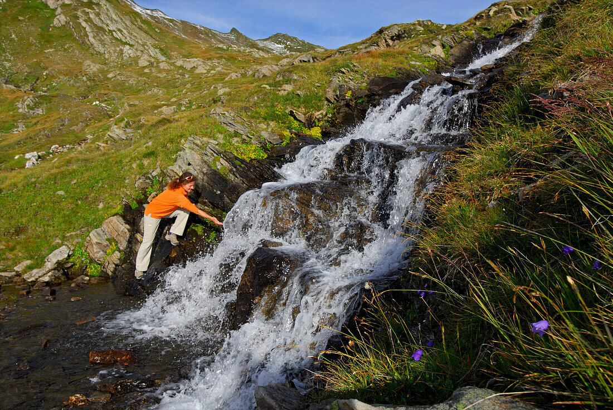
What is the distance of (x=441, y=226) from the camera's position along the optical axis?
5.00m

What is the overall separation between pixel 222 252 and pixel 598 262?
983cm

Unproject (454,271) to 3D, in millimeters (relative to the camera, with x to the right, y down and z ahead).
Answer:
(1937, 865, 3707)

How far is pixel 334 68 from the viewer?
23.7 metres

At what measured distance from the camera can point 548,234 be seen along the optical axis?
121 inches

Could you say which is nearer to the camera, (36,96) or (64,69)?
(36,96)

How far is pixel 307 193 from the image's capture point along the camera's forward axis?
10797mm

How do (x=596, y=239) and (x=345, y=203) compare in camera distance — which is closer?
(x=596, y=239)

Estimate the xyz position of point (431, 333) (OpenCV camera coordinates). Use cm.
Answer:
(154, 159, 350)

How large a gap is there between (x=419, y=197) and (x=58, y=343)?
418 inches

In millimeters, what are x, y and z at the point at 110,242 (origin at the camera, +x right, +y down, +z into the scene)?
(-8528, 1613, 12328)

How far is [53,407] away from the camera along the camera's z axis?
5.46m

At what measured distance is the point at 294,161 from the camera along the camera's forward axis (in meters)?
14.6

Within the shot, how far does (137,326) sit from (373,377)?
27.2 ft

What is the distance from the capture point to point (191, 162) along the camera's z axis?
13.0 m

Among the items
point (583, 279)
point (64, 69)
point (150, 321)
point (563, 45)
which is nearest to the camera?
point (583, 279)

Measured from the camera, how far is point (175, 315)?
920cm

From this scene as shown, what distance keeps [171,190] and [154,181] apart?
4373 millimetres

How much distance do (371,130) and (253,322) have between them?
505 inches

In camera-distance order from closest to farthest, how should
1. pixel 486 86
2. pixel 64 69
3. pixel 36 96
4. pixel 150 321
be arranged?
1. pixel 150 321
2. pixel 486 86
3. pixel 36 96
4. pixel 64 69

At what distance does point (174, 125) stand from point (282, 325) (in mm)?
14504

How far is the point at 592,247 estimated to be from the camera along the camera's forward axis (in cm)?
265

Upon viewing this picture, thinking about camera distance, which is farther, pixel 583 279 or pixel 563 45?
pixel 563 45
